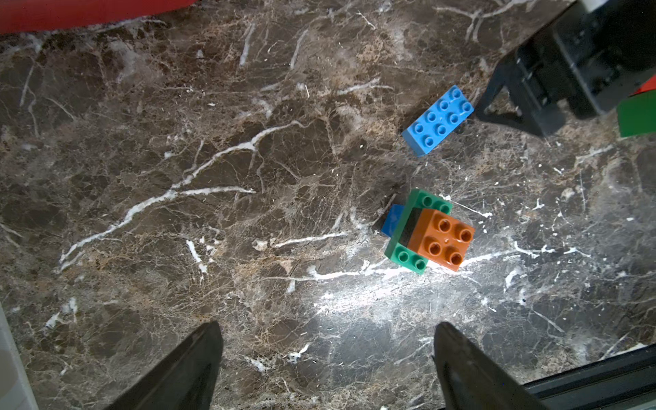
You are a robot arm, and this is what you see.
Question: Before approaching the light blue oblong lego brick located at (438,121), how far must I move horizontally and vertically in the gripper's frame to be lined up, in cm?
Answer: 11.4 centimetres right, then 5.4 centimetres up

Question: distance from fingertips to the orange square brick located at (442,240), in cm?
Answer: 10.8 centimetres

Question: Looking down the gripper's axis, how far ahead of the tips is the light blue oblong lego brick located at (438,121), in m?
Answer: 0.178 metres

